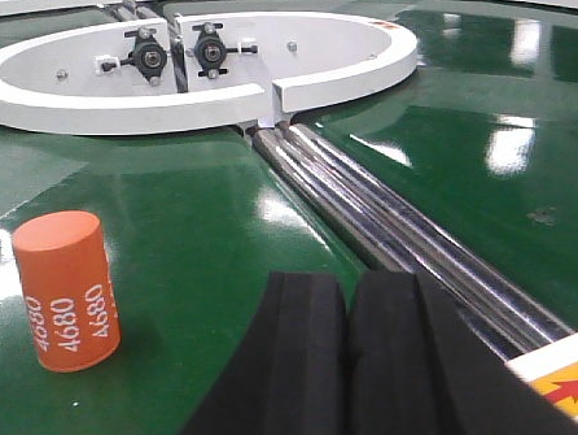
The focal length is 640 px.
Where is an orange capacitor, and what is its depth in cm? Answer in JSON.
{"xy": [66, 290], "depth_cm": 33.5}
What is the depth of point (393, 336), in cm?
9.7
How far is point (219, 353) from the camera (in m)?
0.364
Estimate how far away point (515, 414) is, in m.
0.077
